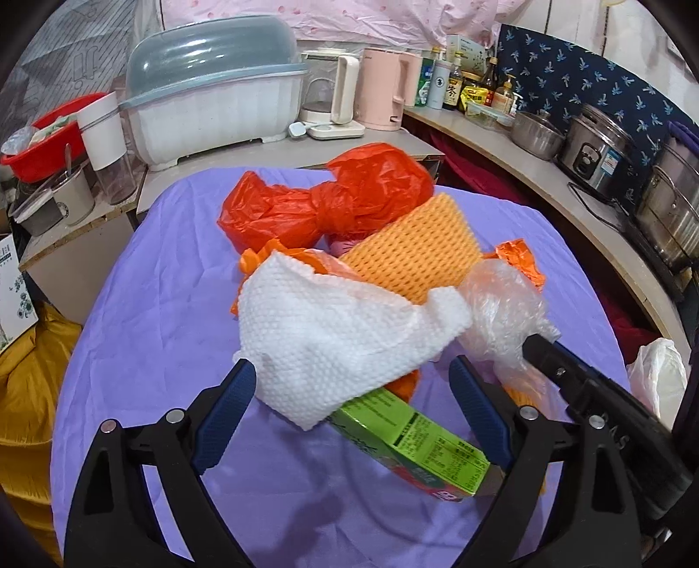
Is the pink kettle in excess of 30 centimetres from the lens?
yes

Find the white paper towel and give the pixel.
(332,337)

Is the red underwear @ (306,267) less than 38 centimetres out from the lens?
red underwear not found

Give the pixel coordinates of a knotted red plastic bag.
(323,206)

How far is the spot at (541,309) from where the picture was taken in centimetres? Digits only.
14.0

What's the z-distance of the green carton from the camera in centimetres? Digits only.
12.8

